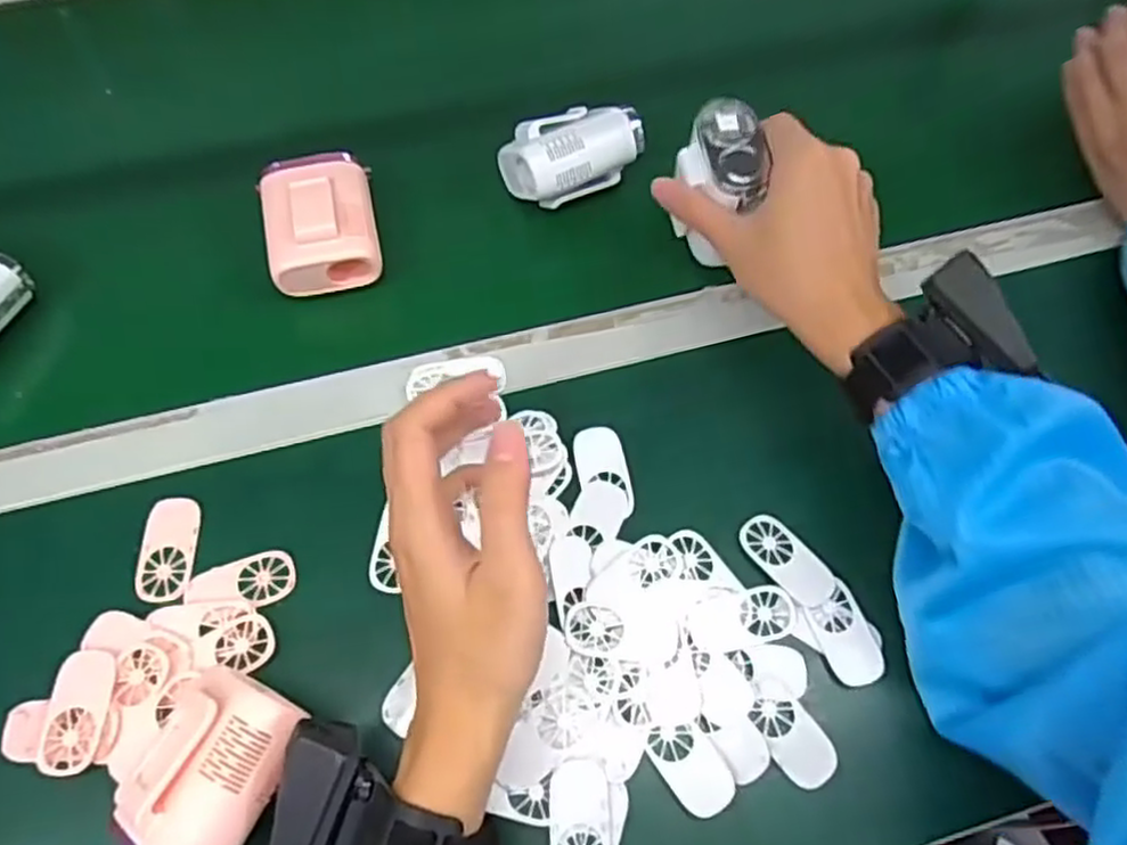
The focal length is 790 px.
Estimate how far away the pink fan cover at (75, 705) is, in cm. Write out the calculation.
Endpoints: (90, 650), (63, 777)
Physical size ~ 6.4 cm
Size in the image = sqrt((90 - 63)**2 + (777 - 650)**2) = 130 px
Distance from the camera = focal length * physical size / size in the image = 790 * 6.4 / 130 = 38.9 cm
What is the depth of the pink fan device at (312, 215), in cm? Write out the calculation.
Endpoints: (306, 156), (331, 293)
Physical size ~ 8.9 cm
Size in the image = sqrt((331 - 306)**2 + (293 - 156)**2) = 139 px
Distance from the camera = focal length * physical size / size in the image = 790 * 8.9 / 139 = 50.6 cm
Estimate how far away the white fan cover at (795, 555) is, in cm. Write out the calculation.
Endpoints: (746, 521), (827, 598)
Physical size ~ 6.2 cm
Size in the image = sqrt((827 - 746)**2 + (598 - 521)**2) = 112 px
Distance from the camera = focal length * physical size / size in the image = 790 * 6.2 / 112 = 43.7 cm
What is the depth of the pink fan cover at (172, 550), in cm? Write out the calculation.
Endpoints: (179, 497), (157, 604)
Physical size ~ 6.1 cm
Size in the image = sqrt((179 - 157)**2 + (604 - 497)**2) = 109 px
Distance from the camera = focal length * physical size / size in the image = 790 * 6.1 / 109 = 44.2 cm
